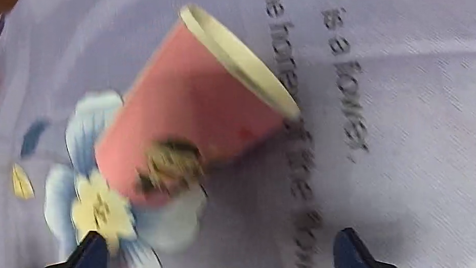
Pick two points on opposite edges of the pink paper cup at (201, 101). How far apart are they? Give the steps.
Real size ~ 10.2 cm
Opposite edges: (115, 190), (251, 51)
Size in the image = sqrt((251 - 115)**2 + (190 - 51)**2) = 194 px
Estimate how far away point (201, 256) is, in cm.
17.7
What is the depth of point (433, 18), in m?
0.130
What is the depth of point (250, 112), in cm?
12.0
